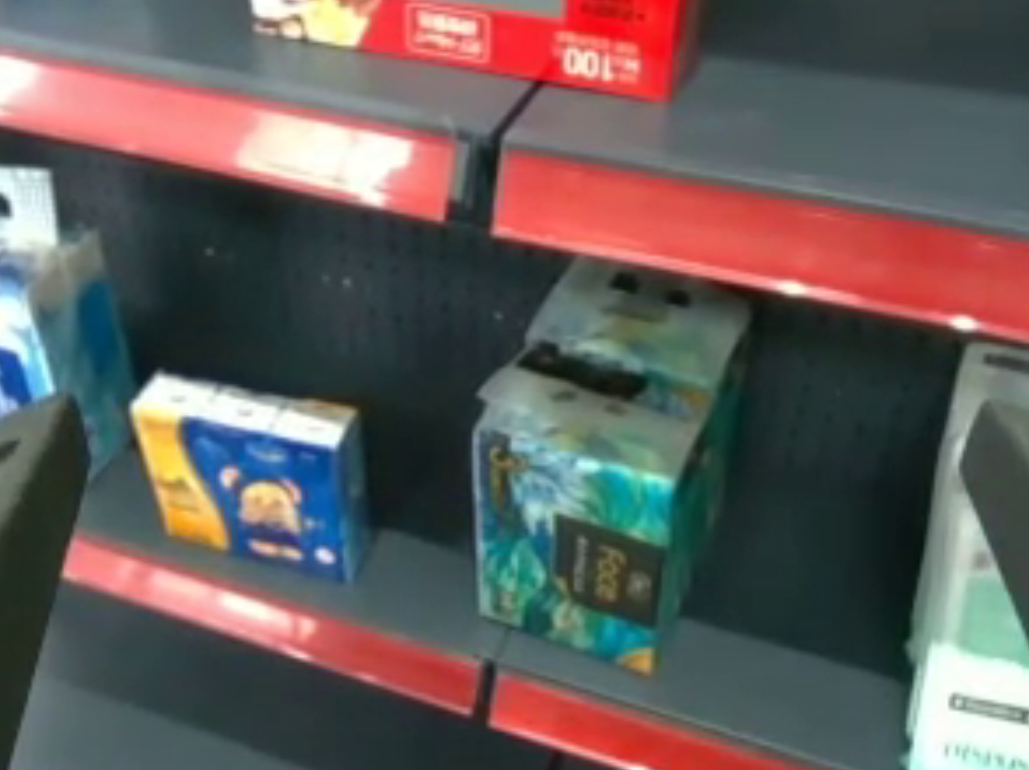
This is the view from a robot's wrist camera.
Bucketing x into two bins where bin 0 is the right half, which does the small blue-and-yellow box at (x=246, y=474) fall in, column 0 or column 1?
column 1
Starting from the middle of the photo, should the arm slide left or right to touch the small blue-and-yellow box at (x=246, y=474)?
left
